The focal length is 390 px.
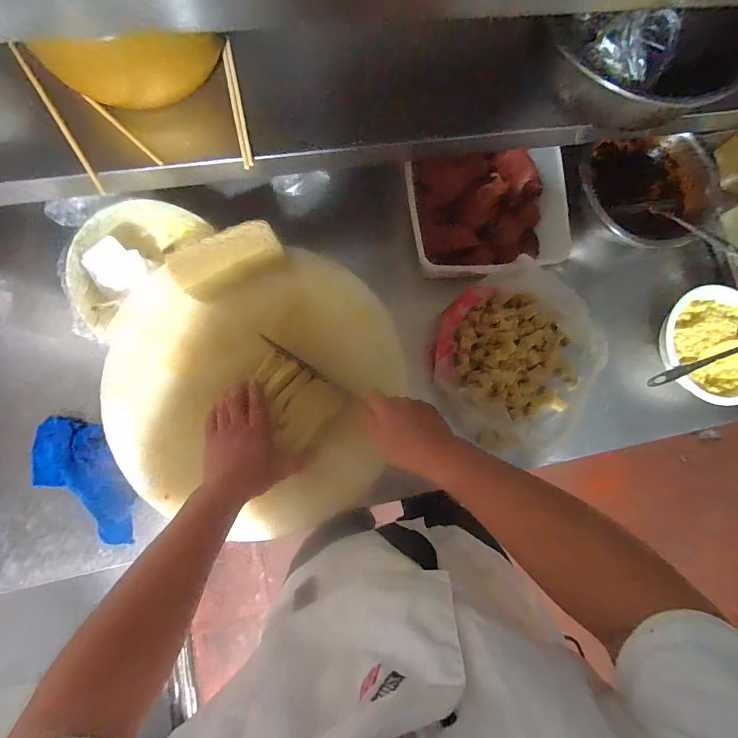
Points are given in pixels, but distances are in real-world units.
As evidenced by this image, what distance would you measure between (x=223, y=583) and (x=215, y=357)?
42.85 inches

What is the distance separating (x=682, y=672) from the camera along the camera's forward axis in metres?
0.250

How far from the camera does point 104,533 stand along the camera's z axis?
652 millimetres

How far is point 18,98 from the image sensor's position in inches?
20.71

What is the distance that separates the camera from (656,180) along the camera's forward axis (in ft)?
2.440

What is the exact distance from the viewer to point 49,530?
66.7 cm

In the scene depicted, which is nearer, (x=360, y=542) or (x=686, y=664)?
(x=686, y=664)

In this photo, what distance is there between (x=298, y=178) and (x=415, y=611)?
2.244 feet

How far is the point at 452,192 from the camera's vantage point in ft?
2.260

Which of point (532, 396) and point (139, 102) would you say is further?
point (532, 396)

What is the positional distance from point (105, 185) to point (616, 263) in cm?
91.3

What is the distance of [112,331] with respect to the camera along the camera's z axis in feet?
2.046

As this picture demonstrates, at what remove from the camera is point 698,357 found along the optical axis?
699 mm

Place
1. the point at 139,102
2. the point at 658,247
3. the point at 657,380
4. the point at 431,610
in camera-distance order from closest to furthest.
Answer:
the point at 431,610 < the point at 139,102 < the point at 657,380 < the point at 658,247

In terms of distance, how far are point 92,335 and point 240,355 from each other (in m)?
0.211

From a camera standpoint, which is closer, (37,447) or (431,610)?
(431,610)

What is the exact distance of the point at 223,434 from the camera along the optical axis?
1.880ft

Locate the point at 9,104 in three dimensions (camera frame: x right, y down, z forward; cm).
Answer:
(-45.8, -34.1, 52.5)

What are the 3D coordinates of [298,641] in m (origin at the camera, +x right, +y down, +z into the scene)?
(-0.059, 0.235, 0.342)

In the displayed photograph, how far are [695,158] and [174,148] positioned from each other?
0.905 m

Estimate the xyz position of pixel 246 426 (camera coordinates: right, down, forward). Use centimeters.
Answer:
(-17.6, 8.4, 58.2)

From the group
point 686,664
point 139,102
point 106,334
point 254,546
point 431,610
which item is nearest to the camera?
point 686,664

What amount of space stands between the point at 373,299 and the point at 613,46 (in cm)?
50.2
